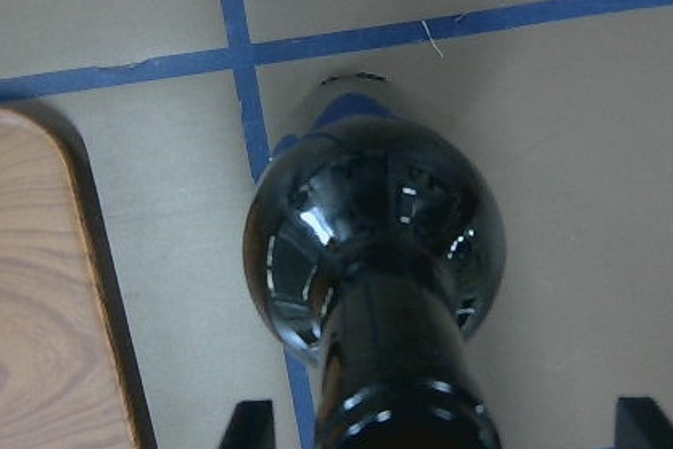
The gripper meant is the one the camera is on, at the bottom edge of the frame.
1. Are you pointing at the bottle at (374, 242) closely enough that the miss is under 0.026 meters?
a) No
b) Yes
a
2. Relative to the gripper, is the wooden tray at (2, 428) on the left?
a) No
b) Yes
b
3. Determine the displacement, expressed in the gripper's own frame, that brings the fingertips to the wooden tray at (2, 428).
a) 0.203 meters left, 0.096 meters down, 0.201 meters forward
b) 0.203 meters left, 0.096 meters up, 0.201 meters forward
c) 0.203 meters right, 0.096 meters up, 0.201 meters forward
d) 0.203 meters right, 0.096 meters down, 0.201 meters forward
a
